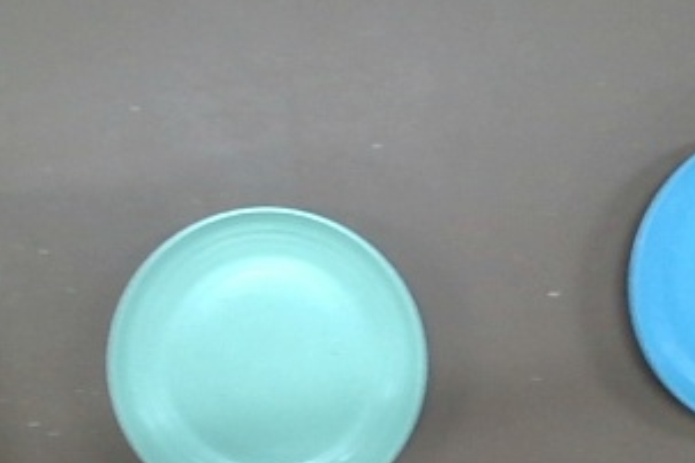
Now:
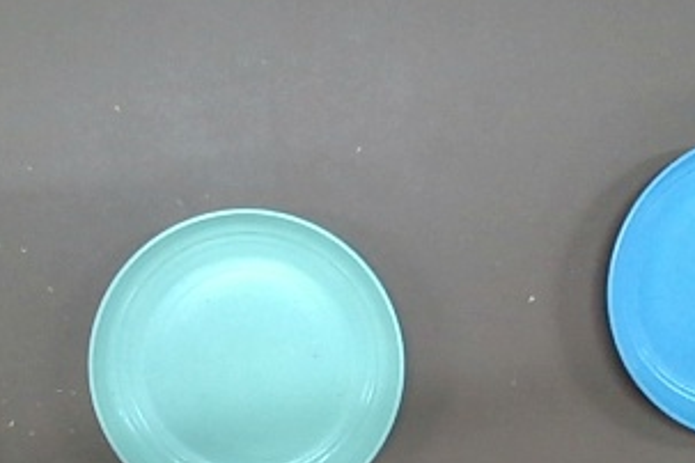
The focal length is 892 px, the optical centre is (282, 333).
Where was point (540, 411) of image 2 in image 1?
[563, 407]
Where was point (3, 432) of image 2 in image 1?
[25, 432]
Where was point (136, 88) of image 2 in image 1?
[153, 88]
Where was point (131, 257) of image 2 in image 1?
[151, 257]
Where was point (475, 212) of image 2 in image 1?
[496, 206]
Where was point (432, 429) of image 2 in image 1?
[454, 426]
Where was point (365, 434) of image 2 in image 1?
[387, 431]
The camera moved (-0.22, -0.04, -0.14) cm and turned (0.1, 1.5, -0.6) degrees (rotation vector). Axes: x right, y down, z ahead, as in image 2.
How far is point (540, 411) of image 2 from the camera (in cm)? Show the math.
In image 1: (563, 407)
Lens distortion: small
Without the rotation = (563, 407) rotated by (-0.1, -1.5, 0.6) degrees = (537, 411)
Shift in x = 537 − 540 = -3 px, too small to triangulate
Depth ≈ 59.0 cm
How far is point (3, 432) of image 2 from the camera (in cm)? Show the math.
In image 1: (25, 432)
Lens distortion: small
Without the rotation = (25, 432) rotated by (-0.1, -1.5, 0.6) degrees = (-2, 432)
Shift in x = -2 − 3 = -5 px, too small to triangulate
Depth ≈ 58.9 cm
